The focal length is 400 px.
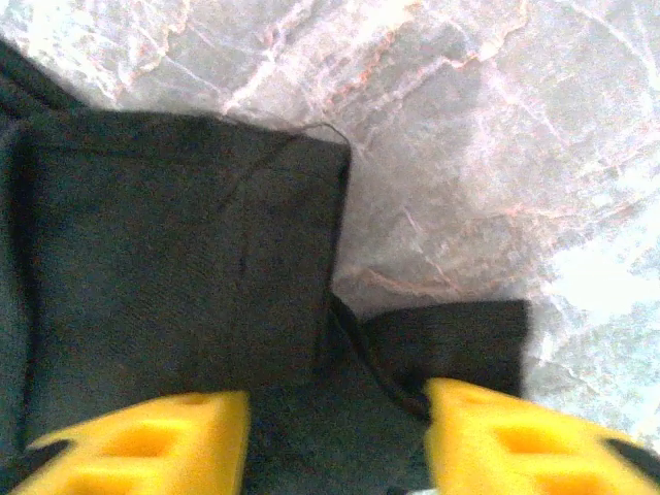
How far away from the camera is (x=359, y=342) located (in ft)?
0.283

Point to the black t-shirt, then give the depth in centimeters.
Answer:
(176, 268), 7.8 centimeters

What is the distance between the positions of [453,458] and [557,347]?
34 mm

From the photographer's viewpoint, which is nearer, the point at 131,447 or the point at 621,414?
the point at 131,447

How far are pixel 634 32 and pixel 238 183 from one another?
0.236 ft

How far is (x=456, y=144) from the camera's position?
76mm

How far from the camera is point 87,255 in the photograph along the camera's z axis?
7.9 cm

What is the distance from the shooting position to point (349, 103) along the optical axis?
76mm

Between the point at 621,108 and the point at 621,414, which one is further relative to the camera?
the point at 621,414

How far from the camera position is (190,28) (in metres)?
0.075

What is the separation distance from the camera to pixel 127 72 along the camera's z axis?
0.080 meters

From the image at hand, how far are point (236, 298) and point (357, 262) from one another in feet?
0.086

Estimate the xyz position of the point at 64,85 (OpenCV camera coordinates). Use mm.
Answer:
(-56, -33, 82)

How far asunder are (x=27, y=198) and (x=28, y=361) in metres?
0.033

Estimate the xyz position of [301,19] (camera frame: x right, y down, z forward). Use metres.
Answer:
(-0.006, -0.041, 0.072)

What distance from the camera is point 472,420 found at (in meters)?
0.069

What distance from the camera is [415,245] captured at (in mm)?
84
